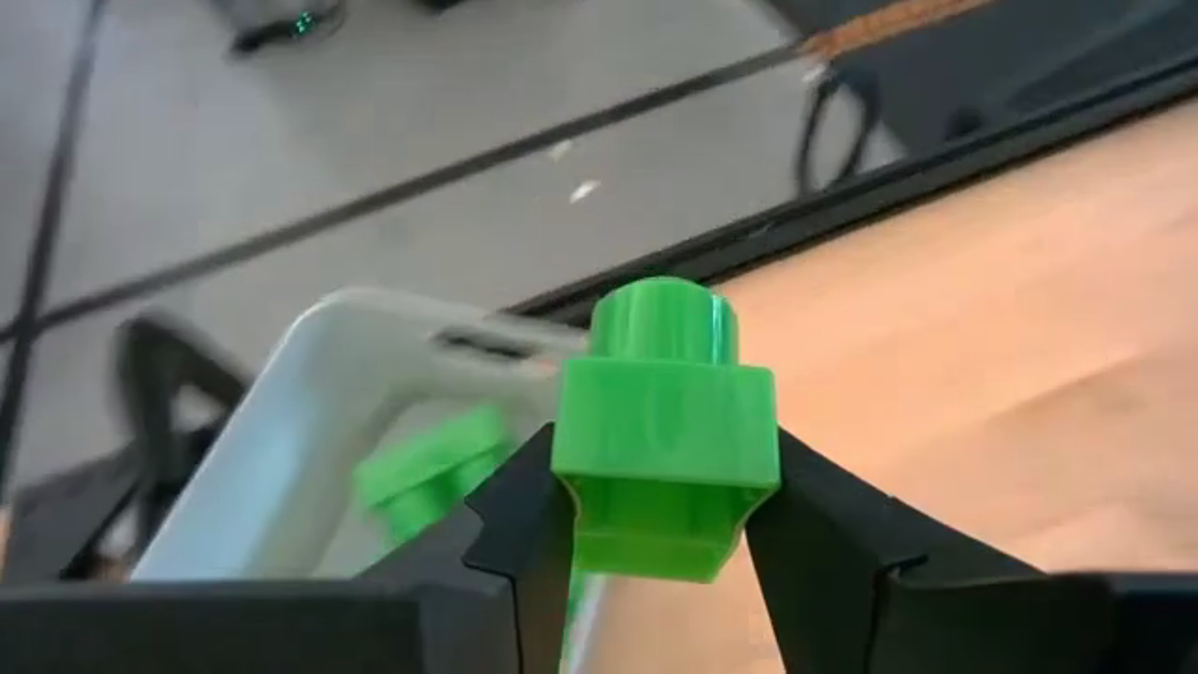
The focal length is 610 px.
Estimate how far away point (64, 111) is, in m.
1.965
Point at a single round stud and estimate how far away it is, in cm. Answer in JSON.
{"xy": [667, 322], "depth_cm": 9.5}
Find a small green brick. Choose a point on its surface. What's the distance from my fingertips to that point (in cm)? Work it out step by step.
Where the fingertips would meet: pixel (660, 449), depth ~ 11.0 cm
Small green brick: pixel (667, 422), depth ~ 8.4 cm
Ahead = object depth - fingertip depth = 8.4 - 11.0 = -2.6 cm
Right of the fingertips ~ -0.1 cm
Down from the fingertips ~ -0.8 cm
Total distance = sqrt(ahead**2 + right**2 + down**2) = sqrt((-2.6)**2 + (-0.1)**2 + (-0.8)**2) = 2.7 cm
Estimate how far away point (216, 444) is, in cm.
21.0
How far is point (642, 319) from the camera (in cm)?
9.6
